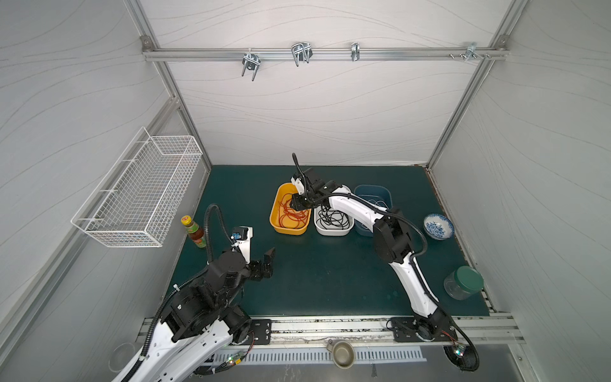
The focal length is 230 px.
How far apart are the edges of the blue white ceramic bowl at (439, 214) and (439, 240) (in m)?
0.109
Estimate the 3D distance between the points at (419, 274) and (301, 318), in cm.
41.0
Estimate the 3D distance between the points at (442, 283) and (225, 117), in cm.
110.2
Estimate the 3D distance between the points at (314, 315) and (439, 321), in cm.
37.7
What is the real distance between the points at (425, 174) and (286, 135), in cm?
74.6
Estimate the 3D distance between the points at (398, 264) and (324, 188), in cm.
30.4
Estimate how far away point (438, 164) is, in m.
1.226
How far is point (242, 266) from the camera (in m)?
0.494
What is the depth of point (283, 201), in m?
1.078
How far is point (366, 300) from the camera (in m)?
0.821
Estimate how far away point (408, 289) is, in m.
0.644
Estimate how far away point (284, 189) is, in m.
1.061
